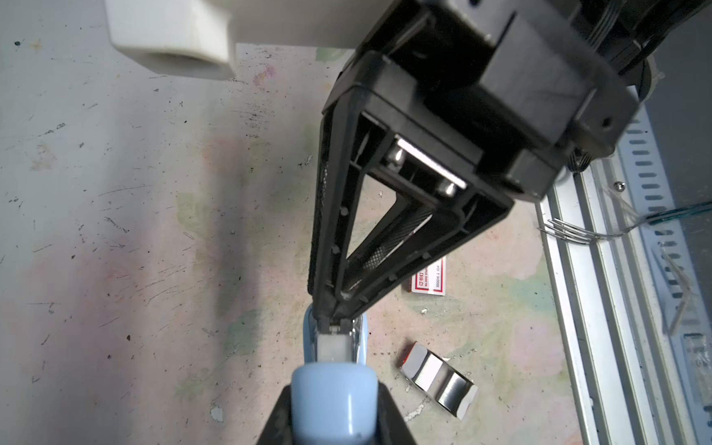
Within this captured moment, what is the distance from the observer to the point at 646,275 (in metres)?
0.28

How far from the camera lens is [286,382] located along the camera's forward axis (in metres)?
0.23

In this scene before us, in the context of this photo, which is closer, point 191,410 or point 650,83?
point 191,410

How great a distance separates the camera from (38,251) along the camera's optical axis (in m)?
0.23

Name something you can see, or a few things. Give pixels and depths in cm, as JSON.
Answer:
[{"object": "blue stapler", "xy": [335, 394], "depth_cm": 6.9}]

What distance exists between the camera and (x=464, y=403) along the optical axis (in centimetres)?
22.4

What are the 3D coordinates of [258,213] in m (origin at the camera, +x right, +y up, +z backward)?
(-0.095, 0.007, -0.257)

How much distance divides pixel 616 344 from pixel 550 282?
7.2 centimetres

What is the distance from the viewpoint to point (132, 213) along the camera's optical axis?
0.806ft

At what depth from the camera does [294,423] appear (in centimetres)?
7.0

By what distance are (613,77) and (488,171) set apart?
0.03m

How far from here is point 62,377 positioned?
0.21m

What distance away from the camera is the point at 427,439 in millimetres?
226

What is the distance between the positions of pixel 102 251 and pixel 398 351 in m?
0.28

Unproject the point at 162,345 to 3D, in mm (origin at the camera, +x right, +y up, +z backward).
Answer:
(-169, -100, -221)

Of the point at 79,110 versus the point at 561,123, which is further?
the point at 79,110

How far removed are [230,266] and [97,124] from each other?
201mm

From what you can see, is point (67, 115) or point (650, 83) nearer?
point (67, 115)
